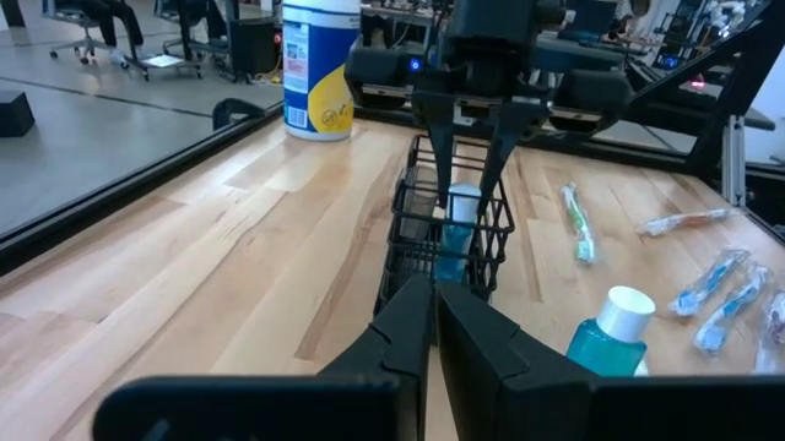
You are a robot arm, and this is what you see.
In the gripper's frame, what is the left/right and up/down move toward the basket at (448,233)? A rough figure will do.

Right: 3 cm, down: 5 cm

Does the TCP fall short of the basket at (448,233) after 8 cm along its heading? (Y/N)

Y

